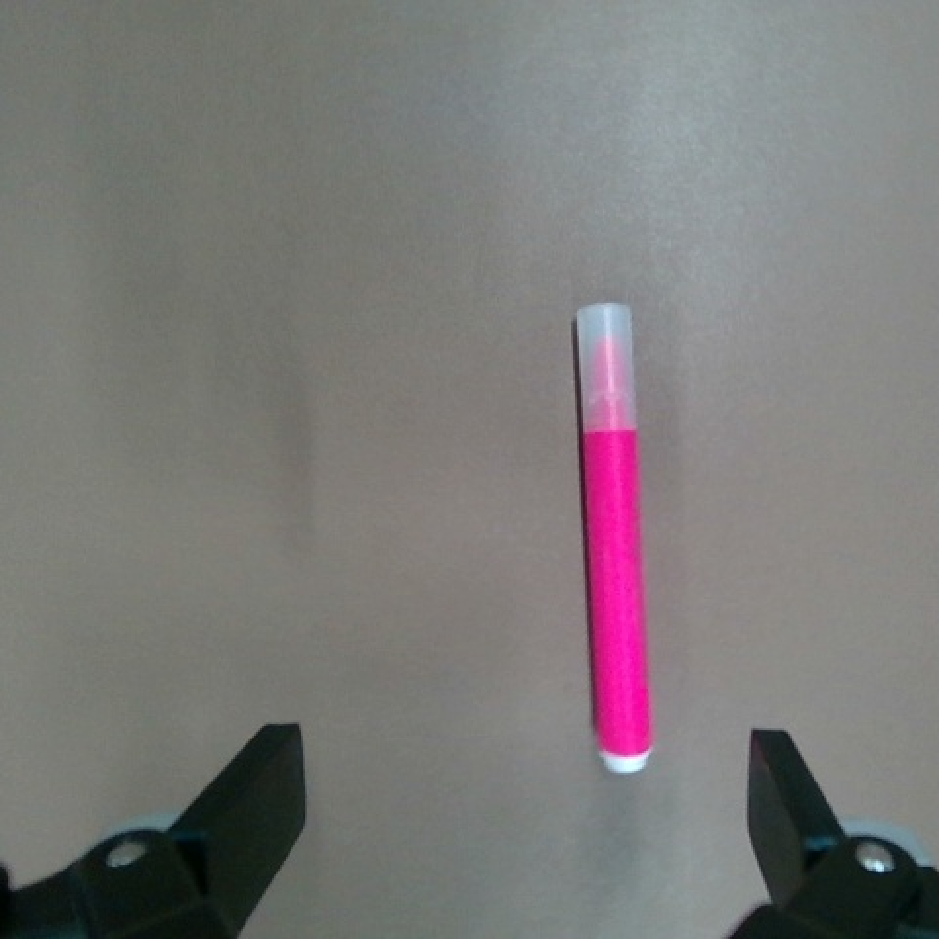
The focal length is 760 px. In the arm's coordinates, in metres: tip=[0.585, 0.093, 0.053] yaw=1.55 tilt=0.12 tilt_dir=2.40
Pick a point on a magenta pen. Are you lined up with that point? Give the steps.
Magenta pen: pixel (603, 327)
Going straight down, the gripper lands at: (530, 671)
Offset right in the picture: about 0.021 m
Offset up in the picture: about 0.099 m
Picture right, in the arm's axes = (cos(yaw), sin(yaw)) = (cos(1.55), sin(1.55)) = (0.021, 1.000)
Picture up, in the arm's axes = (-sin(yaw), cos(yaw)) = (-1.000, 0.021)
Move = offset right * picture right + offset up * picture up = 0.021 * (0.021, 1.000) + 0.099 * (-1.000, 0.021) = (-0.099, 0.023) m
Target = tip + move = (0.585, 0.093) + (-0.099, 0.023) = (0.486, 0.116) m
Length of the move = sqrt((-0.099)^2 + 0.023^2) = 0.102 m
Lined up (within 0.02 m)? 0.102 >= 0.02, so no
